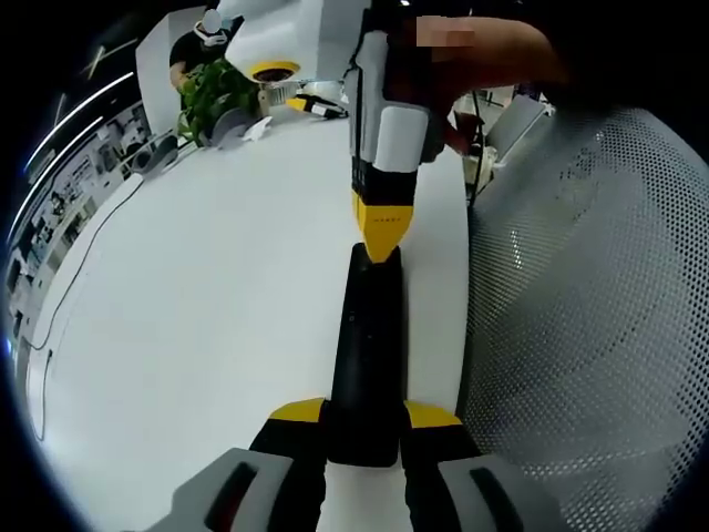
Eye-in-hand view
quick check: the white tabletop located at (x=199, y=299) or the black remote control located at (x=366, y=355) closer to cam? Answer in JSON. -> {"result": "black remote control"}
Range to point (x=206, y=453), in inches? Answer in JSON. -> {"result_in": 3.8}
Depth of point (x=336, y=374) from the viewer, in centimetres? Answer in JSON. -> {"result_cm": 12.1}
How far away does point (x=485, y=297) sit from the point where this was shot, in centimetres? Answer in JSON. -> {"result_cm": 15.9}
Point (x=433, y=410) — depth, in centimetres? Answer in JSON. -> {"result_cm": 9.1}
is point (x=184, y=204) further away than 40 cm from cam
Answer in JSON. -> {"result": false}
